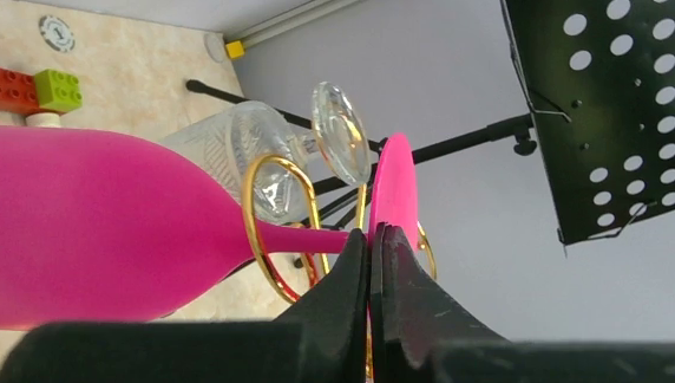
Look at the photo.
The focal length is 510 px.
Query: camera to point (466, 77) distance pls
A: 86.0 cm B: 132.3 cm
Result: A
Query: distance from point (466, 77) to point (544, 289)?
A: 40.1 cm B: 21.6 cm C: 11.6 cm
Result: A
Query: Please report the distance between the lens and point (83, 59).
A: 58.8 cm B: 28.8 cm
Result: A
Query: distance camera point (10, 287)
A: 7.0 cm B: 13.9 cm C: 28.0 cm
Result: B
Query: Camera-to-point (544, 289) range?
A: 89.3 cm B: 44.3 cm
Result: A
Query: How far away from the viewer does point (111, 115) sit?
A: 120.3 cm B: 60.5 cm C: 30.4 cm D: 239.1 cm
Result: B
